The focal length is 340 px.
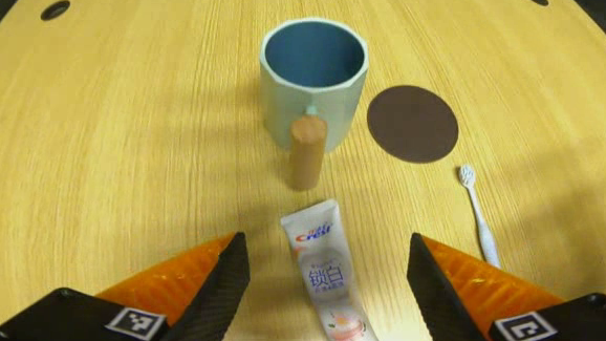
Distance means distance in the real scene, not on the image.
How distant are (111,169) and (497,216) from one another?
0.338m

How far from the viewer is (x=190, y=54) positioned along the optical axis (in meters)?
0.320

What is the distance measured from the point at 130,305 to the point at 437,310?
0.107 m

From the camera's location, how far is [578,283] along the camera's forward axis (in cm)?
22.5

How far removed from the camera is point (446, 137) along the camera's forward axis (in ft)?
0.939

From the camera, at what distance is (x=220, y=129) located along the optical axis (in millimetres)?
280

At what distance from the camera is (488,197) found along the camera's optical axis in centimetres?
26.6

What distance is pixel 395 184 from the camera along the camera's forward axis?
10.54 inches

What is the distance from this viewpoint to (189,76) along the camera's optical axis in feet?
0.999

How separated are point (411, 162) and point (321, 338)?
0.179 metres

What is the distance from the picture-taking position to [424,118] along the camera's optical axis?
0.966ft

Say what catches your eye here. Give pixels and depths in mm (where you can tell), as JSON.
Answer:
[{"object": "white toothbrush", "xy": [482, 229], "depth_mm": 250}, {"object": "wooden desk", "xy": [105, 137], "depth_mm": 275}, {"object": "cup", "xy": [311, 80]}, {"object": "dark round coaster", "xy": [412, 125], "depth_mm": 290}]

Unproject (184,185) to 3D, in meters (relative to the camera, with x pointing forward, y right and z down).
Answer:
(0.258, -0.095, 0.016)

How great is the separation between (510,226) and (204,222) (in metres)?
0.254

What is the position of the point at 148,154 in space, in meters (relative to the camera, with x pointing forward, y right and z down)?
(0.269, -0.133, -0.010)

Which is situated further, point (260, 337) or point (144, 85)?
point (144, 85)

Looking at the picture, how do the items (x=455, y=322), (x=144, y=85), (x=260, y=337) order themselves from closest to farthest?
(x=455, y=322) → (x=260, y=337) → (x=144, y=85)

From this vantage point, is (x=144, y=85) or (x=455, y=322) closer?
(x=455, y=322)
